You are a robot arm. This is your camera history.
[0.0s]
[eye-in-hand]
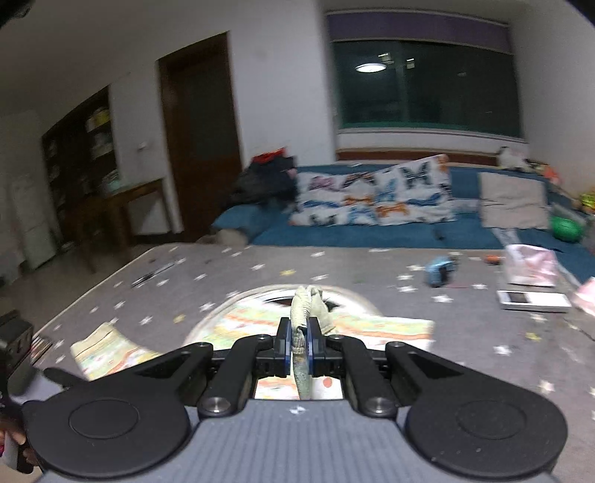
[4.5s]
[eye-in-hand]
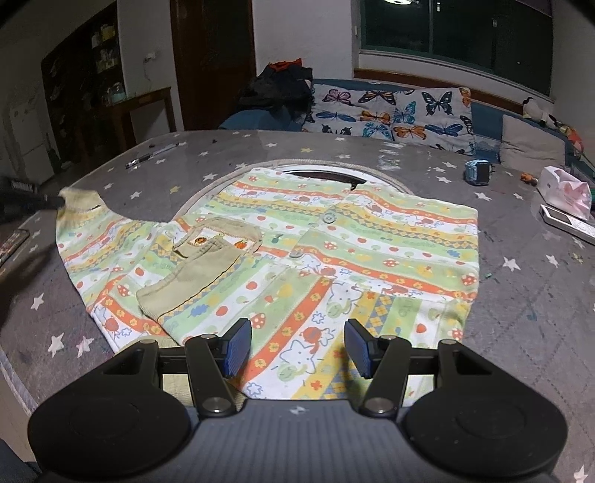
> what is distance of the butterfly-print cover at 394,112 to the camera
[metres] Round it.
1.6
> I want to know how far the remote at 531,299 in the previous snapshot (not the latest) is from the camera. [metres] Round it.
0.4
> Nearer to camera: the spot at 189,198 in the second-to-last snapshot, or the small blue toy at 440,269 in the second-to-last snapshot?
small blue toy at 440,269 in the second-to-last snapshot
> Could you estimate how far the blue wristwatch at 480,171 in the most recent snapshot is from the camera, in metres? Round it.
0.4
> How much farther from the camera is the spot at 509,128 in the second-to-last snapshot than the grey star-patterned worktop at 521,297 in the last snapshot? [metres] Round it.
1.8
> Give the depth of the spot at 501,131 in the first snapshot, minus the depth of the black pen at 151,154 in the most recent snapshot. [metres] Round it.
1.5
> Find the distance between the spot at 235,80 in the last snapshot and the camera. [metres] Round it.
2.0
